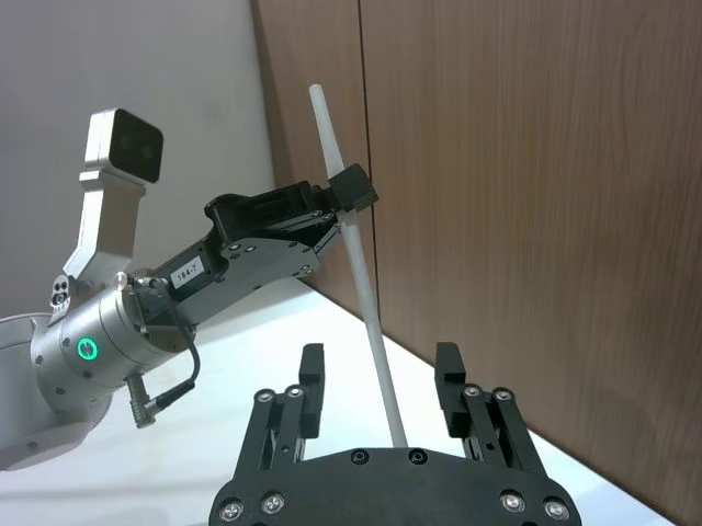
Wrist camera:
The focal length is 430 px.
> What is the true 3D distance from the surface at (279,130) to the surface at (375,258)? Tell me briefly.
The Euclidean distance from the surface at (279,130) to the surface at (375,258) measures 35.6 centimetres.
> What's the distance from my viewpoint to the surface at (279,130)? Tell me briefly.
The surface at (279,130) lies at roughly 83.4 centimetres from the camera.
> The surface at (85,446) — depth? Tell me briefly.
Along the camera's viewing axis, the surface at (85,446) is 50.4 centimetres out.
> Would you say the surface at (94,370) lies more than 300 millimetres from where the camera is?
no
